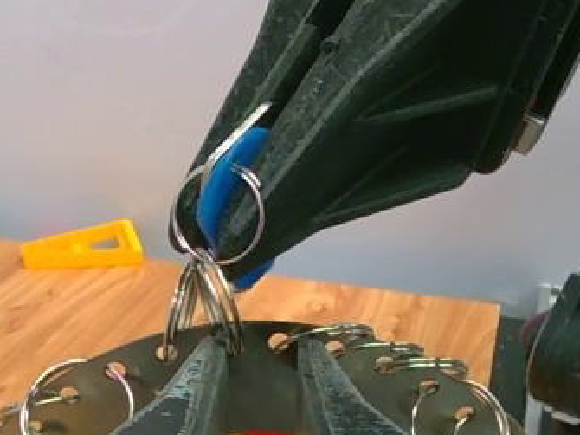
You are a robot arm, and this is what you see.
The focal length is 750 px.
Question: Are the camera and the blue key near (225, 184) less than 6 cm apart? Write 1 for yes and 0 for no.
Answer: 0

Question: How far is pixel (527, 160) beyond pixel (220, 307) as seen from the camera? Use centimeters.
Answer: My estimate is 57.3 cm.

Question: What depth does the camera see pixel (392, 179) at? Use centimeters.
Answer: 17.5 cm.

